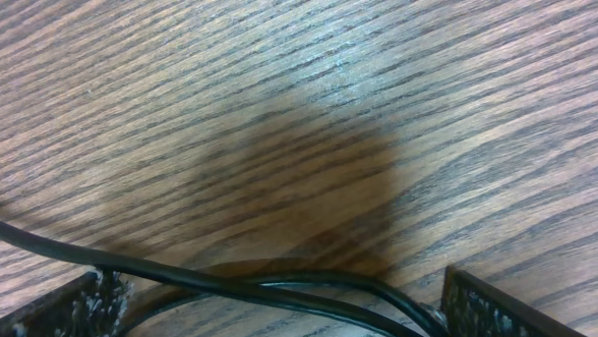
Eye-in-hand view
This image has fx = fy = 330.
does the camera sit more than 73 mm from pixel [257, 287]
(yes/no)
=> Yes
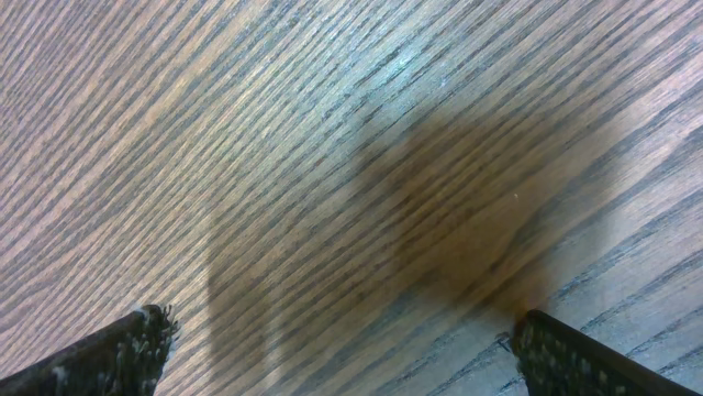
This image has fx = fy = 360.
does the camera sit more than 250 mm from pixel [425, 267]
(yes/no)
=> No
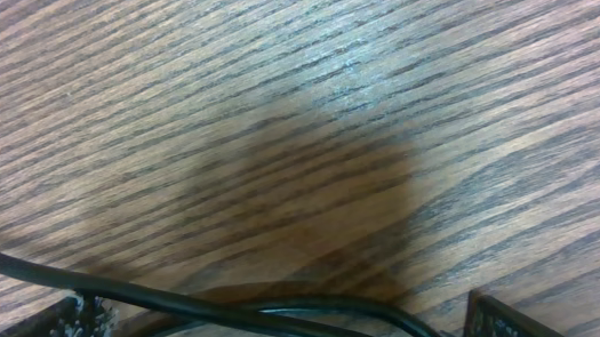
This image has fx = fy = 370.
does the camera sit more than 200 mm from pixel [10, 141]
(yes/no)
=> No
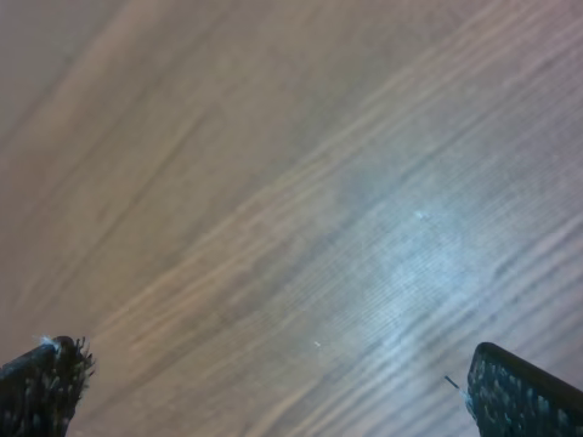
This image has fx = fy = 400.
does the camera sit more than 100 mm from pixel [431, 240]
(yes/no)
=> Yes
